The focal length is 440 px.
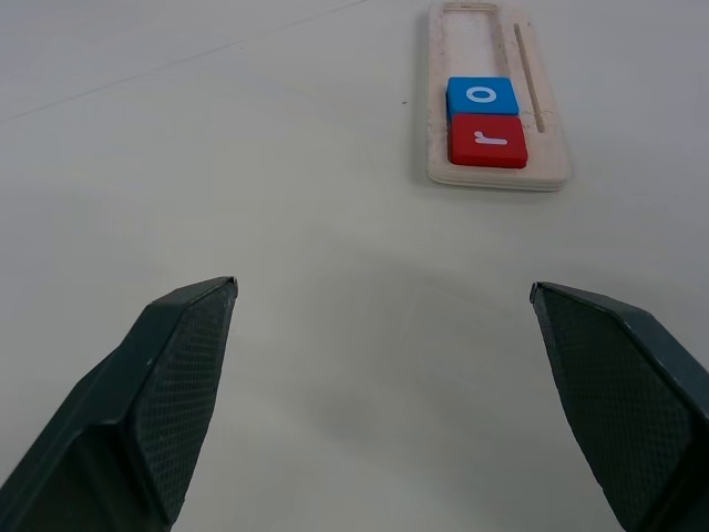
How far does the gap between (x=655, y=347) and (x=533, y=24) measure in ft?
0.92

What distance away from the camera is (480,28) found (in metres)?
0.27

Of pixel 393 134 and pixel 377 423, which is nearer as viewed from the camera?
pixel 377 423

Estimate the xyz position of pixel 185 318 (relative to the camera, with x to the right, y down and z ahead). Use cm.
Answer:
(-2.8, 0.8, 7.2)

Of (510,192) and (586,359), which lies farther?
(510,192)

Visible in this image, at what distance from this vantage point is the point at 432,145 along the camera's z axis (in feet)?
0.69

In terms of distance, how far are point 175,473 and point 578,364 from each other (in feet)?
0.24

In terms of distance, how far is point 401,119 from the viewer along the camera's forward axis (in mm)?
231

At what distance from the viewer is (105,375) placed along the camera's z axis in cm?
6.1

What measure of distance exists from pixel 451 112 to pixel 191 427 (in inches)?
7.47

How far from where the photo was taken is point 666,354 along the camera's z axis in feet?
0.21

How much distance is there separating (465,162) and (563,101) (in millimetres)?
84

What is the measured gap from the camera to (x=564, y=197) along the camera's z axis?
0.20 m

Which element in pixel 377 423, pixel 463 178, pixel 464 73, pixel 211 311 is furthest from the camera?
pixel 464 73

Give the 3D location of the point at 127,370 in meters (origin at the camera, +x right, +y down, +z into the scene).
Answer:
(-0.032, 0.014, 0.061)

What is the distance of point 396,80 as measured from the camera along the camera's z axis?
9.84 inches

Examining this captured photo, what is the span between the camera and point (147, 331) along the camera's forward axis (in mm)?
68

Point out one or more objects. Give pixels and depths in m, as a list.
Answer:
- tray (495, 104): 0.213 m
